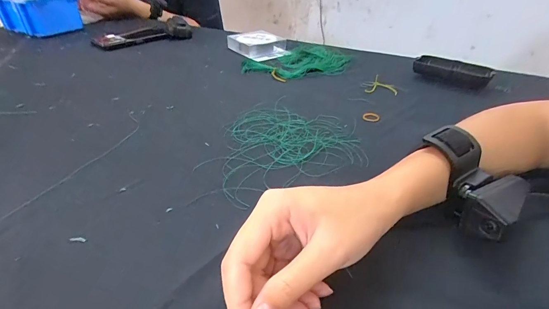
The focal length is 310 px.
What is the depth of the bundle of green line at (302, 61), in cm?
55.0
